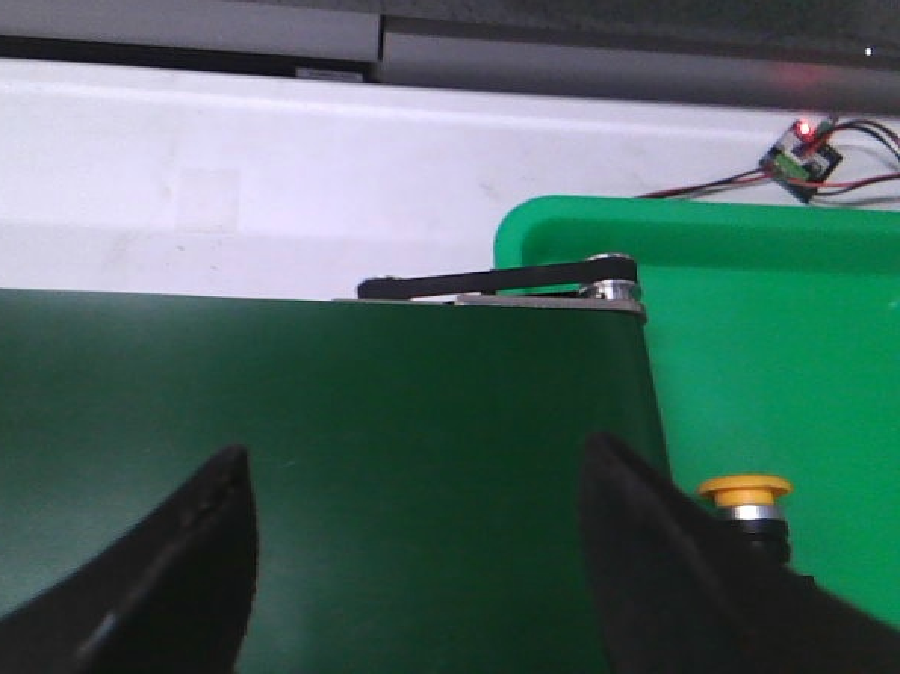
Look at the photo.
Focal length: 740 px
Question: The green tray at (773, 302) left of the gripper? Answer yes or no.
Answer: no

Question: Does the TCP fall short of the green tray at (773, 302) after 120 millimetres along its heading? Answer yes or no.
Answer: yes

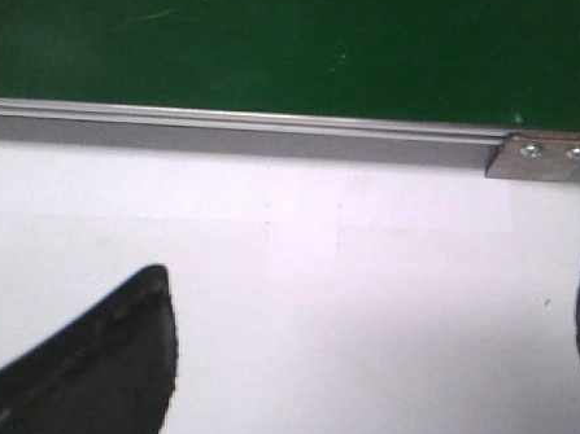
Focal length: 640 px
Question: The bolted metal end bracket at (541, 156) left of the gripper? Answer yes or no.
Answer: no

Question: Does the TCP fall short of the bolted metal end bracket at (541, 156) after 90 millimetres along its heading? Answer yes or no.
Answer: yes

